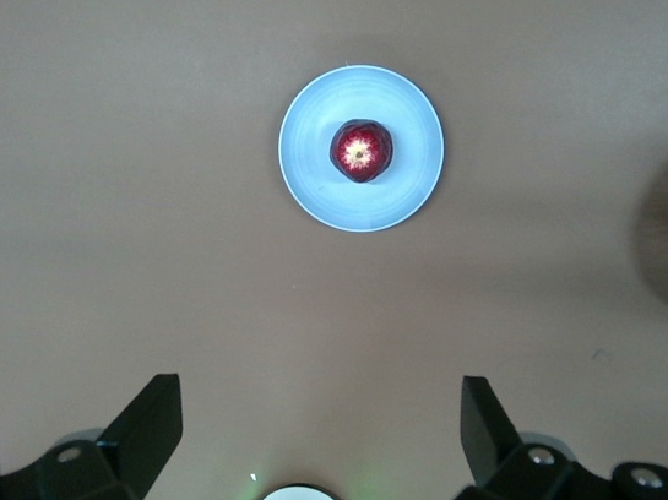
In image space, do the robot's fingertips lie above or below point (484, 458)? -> above
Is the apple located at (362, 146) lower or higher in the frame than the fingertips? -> higher
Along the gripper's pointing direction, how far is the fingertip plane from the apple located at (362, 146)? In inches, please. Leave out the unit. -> 14.3
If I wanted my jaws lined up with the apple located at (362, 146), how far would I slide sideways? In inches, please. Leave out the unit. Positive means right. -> 0.9
